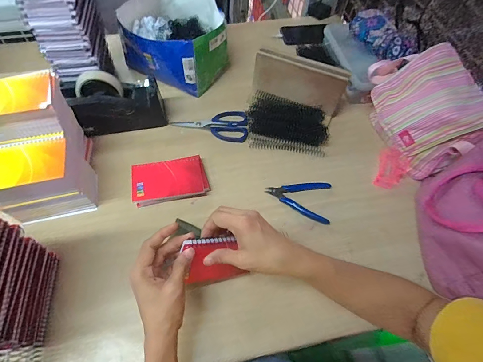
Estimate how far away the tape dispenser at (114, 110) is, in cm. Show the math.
Endpoints: (70, 107), (164, 101)
Actual span ≈ 19.0 cm
Apparent span = √((164 − 70)² + (107 − 101)²) = 94 px
Focal length ≈ 290 px
Distance from the camera = focal length × actual span / apparent span = 290 × 19.0 / 94 = 58.6 cm
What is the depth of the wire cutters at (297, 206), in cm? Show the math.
Endpoints: (267, 187), (325, 189)
Actual span ≈ 11.0 cm
Apparent span = √((325 − 267)² + (189 − 187)²) = 58 px
Distance from the camera = focal length × actual span / apparent span = 290 × 11.0 / 58 = 55.0 cm
